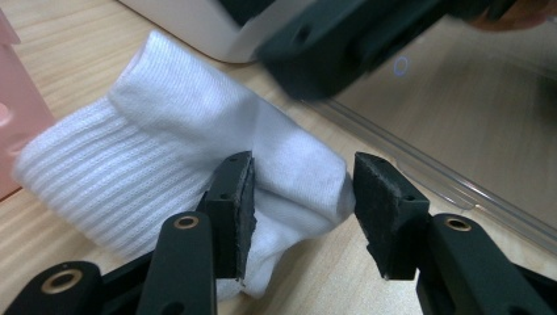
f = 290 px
Query: So how far away from us is the spot at (463, 229) in this picture? (Unit: m)
Result: approximately 0.062m
Query: How far does the camera sit from the spot at (407, 104)? (Unit: m)
Result: approximately 0.186m
Query: As seen in the photo, which lies farther from the camera: the spot at (239, 231) or the spot at (62, 84)?
Result: the spot at (62, 84)
Query: Please tell me the depth of the spot at (288, 45) as seen from the camera. (Unit: m)
Result: approximately 0.061m
